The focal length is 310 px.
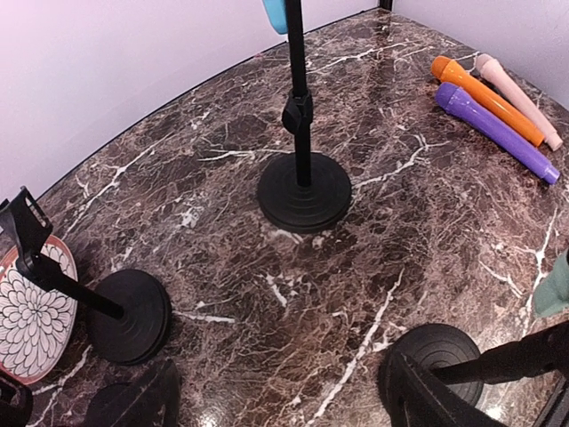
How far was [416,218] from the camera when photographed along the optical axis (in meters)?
0.332

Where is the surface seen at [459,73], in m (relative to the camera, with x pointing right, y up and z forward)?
(0.309, 0.240, 0.417)

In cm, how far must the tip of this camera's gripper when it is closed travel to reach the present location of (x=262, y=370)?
19.9

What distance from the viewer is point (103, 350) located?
27.1 centimetres

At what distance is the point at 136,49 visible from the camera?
0.419 m

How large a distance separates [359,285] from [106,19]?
51.1 cm

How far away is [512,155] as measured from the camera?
359 mm

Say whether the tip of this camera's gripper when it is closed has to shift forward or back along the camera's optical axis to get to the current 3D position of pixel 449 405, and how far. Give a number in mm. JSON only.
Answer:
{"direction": "back", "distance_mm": 35}

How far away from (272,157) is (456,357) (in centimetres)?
32.3

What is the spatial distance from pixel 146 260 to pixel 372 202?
279 mm

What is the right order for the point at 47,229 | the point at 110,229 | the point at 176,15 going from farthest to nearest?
the point at 176,15
the point at 110,229
the point at 47,229

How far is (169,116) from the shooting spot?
0.479 metres

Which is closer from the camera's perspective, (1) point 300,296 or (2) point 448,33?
(1) point 300,296

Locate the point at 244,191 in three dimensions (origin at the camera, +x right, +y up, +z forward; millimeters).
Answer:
(-40, 29, 378)

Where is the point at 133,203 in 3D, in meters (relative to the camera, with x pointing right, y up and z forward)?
(-0.198, 0.016, 0.390)

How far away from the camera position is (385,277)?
0.301 meters

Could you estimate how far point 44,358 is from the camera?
0.269 m

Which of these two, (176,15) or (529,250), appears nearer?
(529,250)

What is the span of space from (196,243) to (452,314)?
0.973 ft

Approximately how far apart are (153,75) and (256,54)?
0.221m

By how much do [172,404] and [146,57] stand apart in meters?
0.522

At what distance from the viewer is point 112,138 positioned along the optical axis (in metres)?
0.495

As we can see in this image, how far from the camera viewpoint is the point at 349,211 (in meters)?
0.348

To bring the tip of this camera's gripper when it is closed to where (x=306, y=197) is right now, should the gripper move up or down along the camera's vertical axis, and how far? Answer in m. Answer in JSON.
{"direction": "up", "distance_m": 0.074}

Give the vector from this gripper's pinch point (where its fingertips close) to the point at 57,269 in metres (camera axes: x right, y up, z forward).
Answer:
(-0.178, 0.011, 0.105)

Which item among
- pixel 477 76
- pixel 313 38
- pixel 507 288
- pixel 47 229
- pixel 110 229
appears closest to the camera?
pixel 47 229

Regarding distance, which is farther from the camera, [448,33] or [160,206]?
[448,33]
